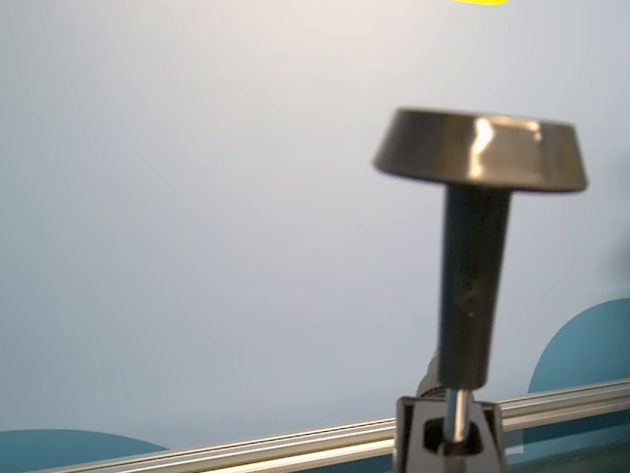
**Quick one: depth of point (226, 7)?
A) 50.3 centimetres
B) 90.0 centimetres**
A

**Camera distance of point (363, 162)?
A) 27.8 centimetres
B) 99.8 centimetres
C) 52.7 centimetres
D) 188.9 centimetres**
C

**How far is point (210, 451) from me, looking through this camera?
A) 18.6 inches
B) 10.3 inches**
A

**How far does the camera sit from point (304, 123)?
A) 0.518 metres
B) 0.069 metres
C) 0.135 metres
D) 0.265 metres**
A

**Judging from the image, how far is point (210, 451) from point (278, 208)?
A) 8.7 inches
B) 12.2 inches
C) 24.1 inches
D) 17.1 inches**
A

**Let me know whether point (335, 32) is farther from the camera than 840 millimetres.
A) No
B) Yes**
A

